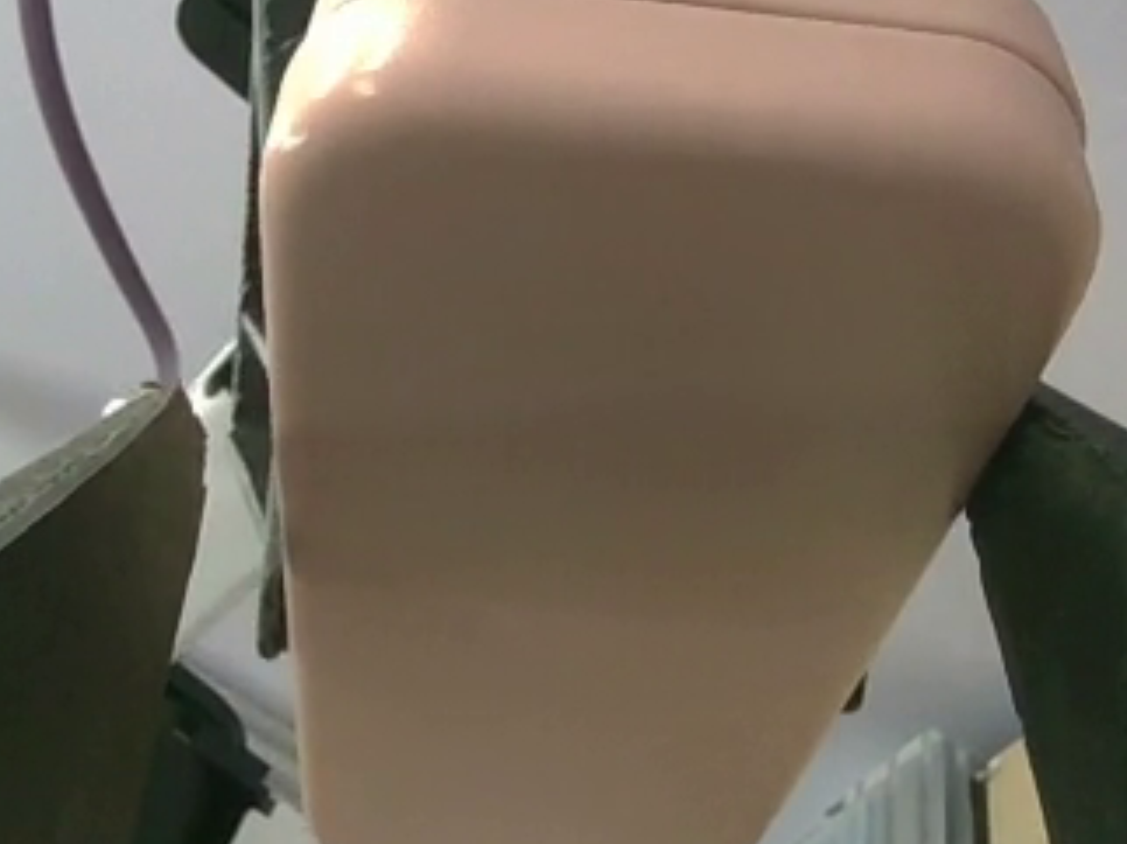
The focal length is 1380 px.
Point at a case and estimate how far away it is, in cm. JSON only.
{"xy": [649, 386], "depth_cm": 12.4}
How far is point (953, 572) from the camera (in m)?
0.717
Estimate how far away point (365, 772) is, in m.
0.181
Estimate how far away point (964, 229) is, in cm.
11.2
